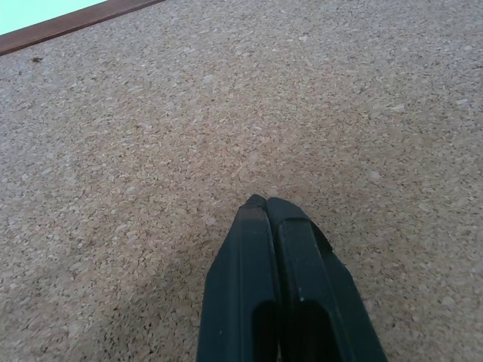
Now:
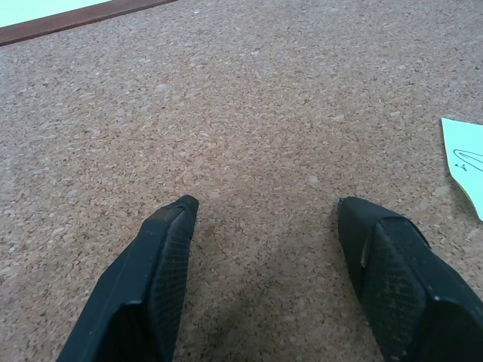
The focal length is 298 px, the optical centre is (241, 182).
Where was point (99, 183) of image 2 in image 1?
[155, 180]
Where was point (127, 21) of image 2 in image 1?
[167, 8]
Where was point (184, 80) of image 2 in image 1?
[231, 70]
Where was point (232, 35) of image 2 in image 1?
[278, 19]
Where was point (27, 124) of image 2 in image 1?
[81, 120]
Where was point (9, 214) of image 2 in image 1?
[74, 210]
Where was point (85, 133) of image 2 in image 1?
[137, 128]
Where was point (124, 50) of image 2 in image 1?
[167, 39]
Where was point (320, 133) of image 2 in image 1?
[379, 124]
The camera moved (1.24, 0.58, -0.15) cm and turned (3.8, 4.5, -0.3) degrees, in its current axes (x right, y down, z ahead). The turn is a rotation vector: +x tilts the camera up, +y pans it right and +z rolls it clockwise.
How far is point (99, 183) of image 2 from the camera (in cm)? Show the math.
In image 1: (155, 180)
Lens distortion: small
With the camera's turn undone = (155, 180) rotated by (-3.8, -4.5, 0.3) degrees = (129, 199)
Parallax in x = 129 - 99 = 30 px
Pixels from centre = 129 - 241 = -112 px
Depth = (focal length × move right - pixels from centre × move ahead) / parallax = (298 × 1.24 - (-112) × (-0.15)) / 30 = (369.52 - 16.8) / 30 = 352.72 / 30 = 11.8 cm
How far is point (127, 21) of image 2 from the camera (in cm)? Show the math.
In image 1: (167, 8)
Lens distortion: small
With the camera's turn undone = (167, 8) rotated by (-3.8, -4.5, 0.3) degrees = (146, 30)
Parallax in x = 146 - 127 = 19 px
Pixels from centre = 146 - 241 = -95 px
Depth = (focal length × move right - pixels from centre × move ahead) / parallax = (298 × 1.24 - (-95) × (-0.15)) / 19 = (369.52 - 14.25) / 19 = 355.27 / 19 = 18.7 cm
